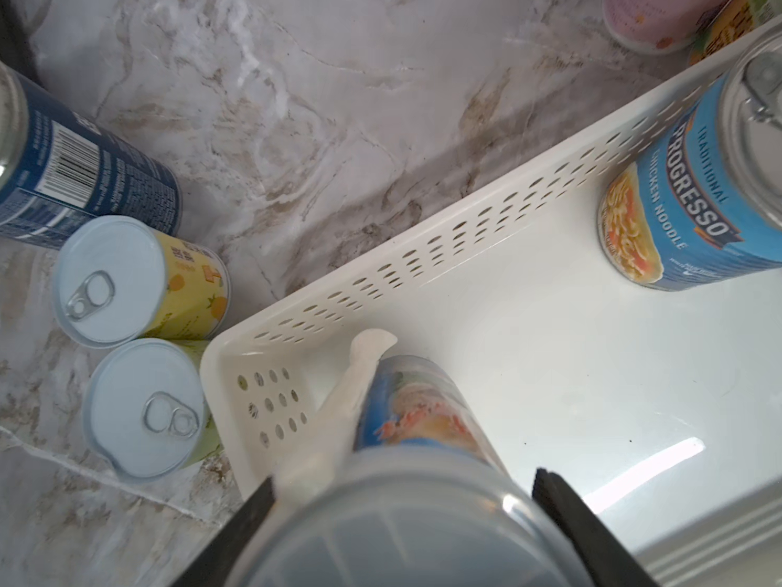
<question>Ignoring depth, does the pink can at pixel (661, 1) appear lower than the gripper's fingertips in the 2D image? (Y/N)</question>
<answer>N</answer>
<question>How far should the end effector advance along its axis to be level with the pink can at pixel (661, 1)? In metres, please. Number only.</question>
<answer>0.21</answer>
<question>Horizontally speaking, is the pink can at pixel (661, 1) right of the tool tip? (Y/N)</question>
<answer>Y</answer>
